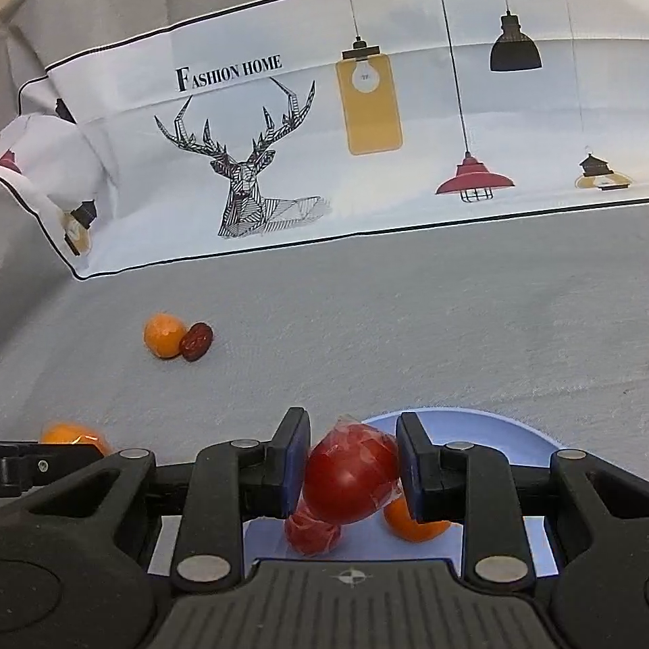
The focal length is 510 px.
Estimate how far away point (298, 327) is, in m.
0.398
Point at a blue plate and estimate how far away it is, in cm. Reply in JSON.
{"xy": [367, 541], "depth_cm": 25.4}
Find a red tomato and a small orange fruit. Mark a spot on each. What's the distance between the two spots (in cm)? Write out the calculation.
Red tomato: at (352, 471), depth ≈ 12.2 cm
Small orange fruit: at (165, 333), depth ≈ 38.7 cm
Difference in the image plane ≈ 15.3 cm
Depth difference = 38.7 - 12.2 = 26.5 cm
Total distance = sqrt(difference in the image plane^2 + depth difference^2) = sqrt(15.3^2 + 26.5^2) = 30.6 cm
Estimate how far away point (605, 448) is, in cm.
26.4
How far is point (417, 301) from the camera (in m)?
0.394
